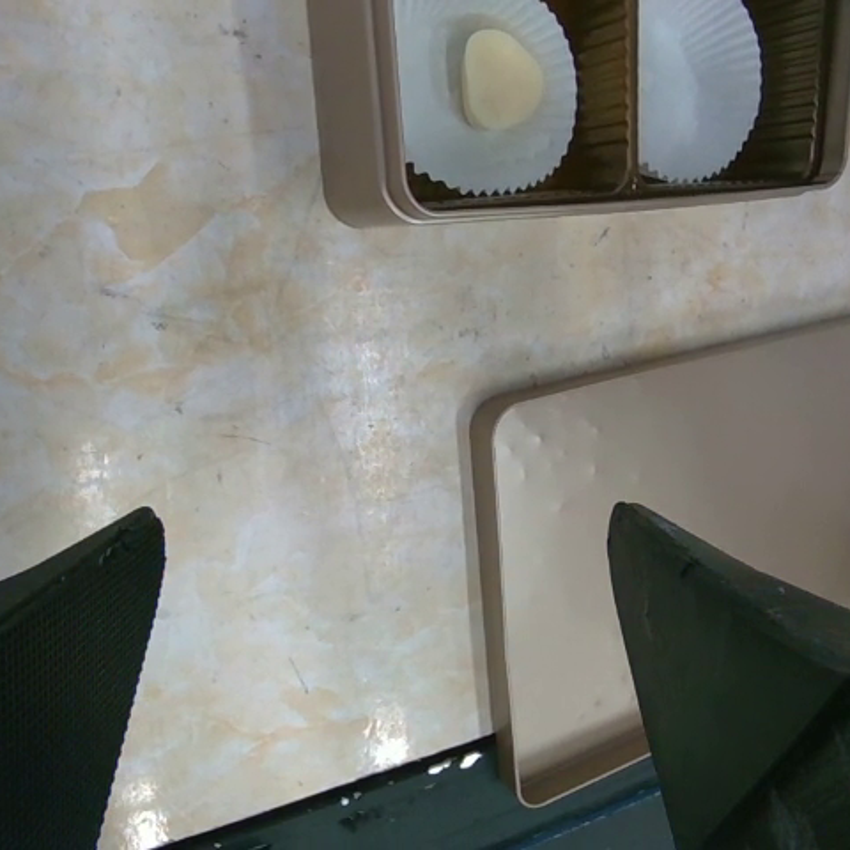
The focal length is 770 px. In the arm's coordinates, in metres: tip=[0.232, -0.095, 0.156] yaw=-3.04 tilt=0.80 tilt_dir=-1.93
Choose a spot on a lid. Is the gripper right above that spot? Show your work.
Lid: at (757, 461)
Spot straight below the gripper: (221, 417)
Error right in the picture ~ 0.281 m
Error up in the picture ~ -0.042 m
Picture right, in the arm's axes = (cos(yaw), sin(yaw)) = (cos(-3.04), sin(-3.04)) = (-0.995, -0.101)
Picture up, in the arm's axes = (-sin(yaw), cos(yaw)) = (0.101, -0.995)
Move = error right * picture right + error up * picture up = 0.281 * (-0.995, -0.101) + (-0.042) * (0.101, -0.995) = (-0.284, 0.013) m
Goal = tip + move = (0.232, -0.095) + (-0.284, 0.013) = (-0.052, -0.082) m
Length of the move = sqrt((-0.284)**2 + 0.013**2) = 0.284 m
Lined up (within 0.02 m)? 0.284 >= 0.02, so no
